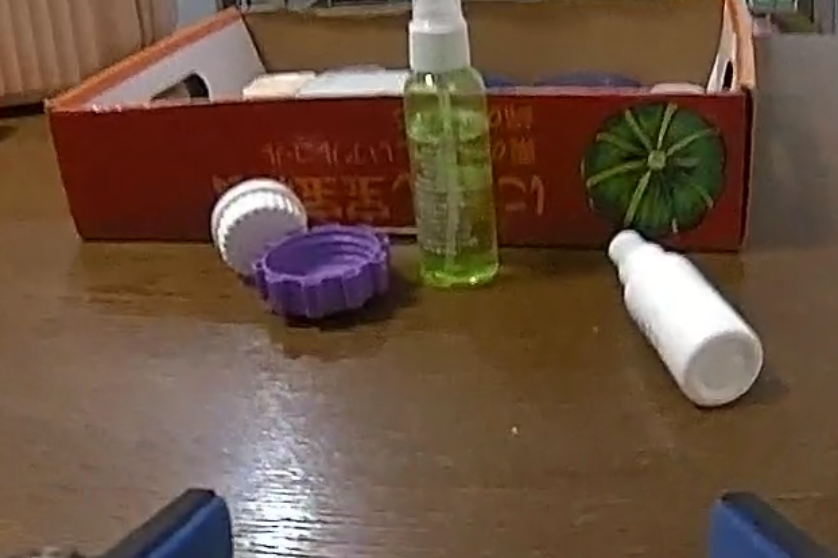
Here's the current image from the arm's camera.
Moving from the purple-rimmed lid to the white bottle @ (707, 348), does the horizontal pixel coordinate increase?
Yes

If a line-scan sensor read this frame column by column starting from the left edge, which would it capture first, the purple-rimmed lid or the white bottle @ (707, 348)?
The purple-rimmed lid

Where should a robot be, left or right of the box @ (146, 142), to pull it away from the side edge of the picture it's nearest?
Right

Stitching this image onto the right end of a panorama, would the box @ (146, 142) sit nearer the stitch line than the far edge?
Yes

